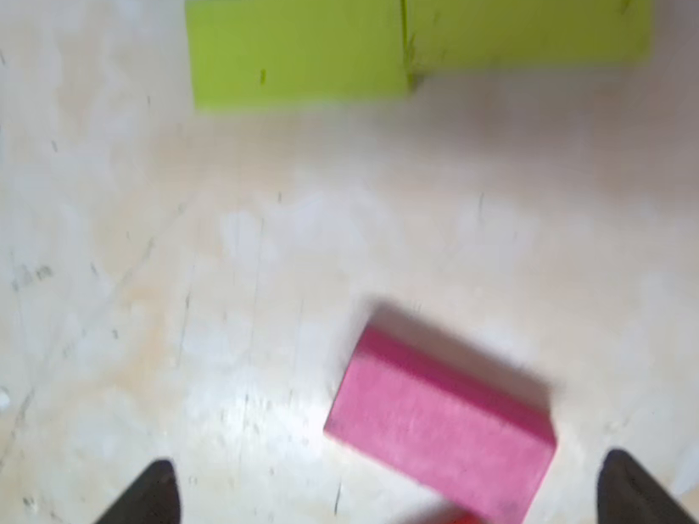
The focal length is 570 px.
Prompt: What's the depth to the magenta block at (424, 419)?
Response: 6.3 in.

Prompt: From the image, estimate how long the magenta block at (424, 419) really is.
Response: 2.4 in.

